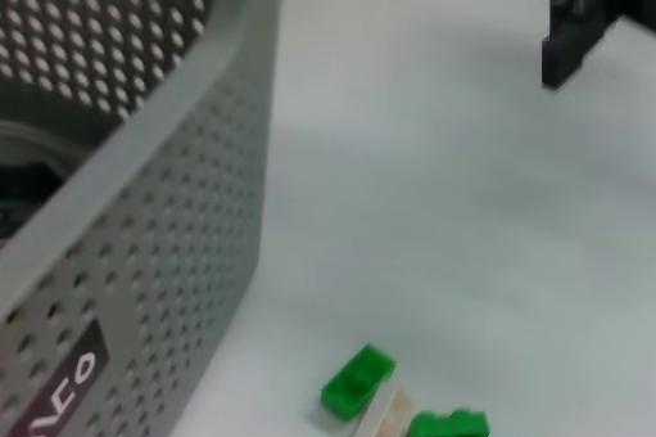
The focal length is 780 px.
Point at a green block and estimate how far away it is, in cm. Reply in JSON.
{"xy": [352, 388], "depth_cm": 32.8}
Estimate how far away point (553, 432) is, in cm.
34.2
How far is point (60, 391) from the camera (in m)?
0.198
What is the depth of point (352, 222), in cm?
40.1
